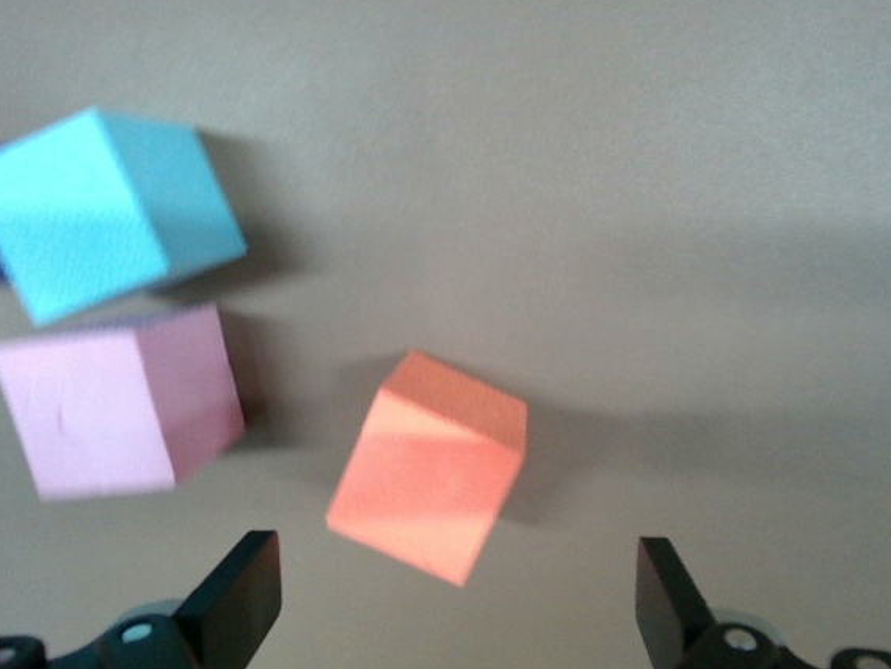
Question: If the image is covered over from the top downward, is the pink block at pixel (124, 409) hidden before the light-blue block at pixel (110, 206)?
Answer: no

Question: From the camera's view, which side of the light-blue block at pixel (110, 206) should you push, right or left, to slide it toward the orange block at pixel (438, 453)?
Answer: left

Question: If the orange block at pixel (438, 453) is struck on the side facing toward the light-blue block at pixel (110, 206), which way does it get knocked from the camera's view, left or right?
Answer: right

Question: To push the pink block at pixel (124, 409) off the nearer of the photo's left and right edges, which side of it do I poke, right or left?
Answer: right

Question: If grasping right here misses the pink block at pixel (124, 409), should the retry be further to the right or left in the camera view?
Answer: left

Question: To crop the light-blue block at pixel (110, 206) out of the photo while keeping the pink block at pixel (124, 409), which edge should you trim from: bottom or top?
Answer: top

